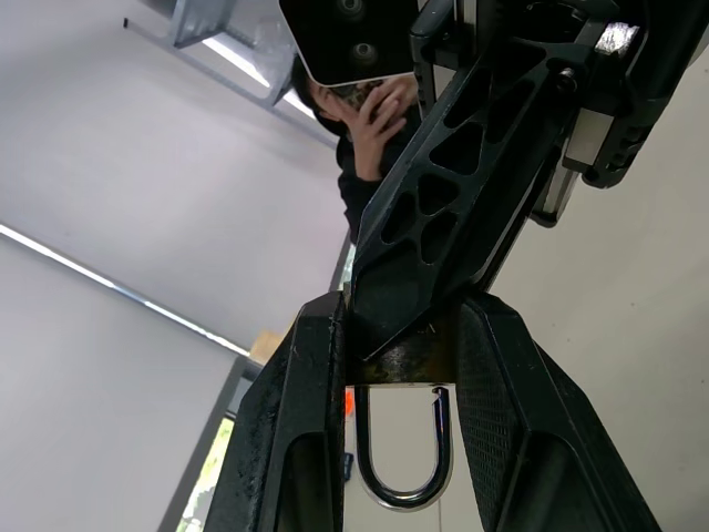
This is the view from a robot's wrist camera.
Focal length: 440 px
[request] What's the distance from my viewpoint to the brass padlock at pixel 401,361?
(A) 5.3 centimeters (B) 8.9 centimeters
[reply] B
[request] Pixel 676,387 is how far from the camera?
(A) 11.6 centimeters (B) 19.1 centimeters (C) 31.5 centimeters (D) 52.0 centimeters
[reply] B
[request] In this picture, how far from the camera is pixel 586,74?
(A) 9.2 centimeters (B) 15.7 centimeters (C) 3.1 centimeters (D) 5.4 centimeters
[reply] A
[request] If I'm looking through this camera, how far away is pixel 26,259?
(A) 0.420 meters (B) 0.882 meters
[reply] B
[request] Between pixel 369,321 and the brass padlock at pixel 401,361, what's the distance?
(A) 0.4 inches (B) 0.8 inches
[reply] A
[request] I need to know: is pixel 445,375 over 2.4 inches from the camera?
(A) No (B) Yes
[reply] B
